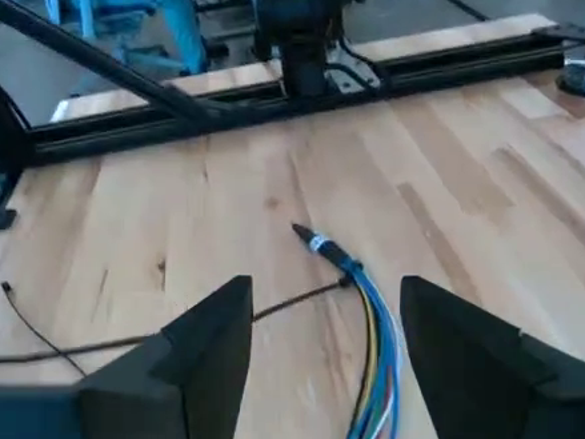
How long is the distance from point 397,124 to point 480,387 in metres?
0.453

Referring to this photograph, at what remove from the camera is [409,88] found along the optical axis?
535mm

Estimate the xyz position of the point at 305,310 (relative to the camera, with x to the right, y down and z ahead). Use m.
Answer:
(0.010, 0.067, 0.322)

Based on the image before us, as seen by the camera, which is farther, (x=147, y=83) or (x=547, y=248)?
(x=147, y=83)

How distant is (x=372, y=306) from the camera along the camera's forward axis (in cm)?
31.5

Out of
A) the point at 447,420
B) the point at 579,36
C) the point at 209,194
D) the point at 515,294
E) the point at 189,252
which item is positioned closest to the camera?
the point at 447,420

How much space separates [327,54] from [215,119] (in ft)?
0.506

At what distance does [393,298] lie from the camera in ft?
1.052

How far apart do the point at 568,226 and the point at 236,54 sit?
249.4 cm

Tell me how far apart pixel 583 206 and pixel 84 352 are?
416mm

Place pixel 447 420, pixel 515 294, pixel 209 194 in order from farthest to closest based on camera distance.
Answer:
pixel 209 194 > pixel 515 294 > pixel 447 420

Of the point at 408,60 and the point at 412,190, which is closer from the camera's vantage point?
the point at 412,190

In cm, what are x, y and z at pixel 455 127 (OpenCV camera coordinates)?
(17.8, -10.1, 47.6)

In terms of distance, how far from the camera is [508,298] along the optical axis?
0.308 m

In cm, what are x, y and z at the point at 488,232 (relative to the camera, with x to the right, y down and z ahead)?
(16.1, 1.1, 35.7)

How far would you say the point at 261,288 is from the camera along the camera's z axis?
342mm

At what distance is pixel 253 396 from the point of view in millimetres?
276

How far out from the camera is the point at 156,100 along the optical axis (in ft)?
1.628

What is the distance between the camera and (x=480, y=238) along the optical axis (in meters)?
0.354

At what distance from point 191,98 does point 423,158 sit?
27.4cm

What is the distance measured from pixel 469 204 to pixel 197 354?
1.192 ft

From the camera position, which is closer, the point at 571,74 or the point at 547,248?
the point at 547,248

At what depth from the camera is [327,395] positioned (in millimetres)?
271
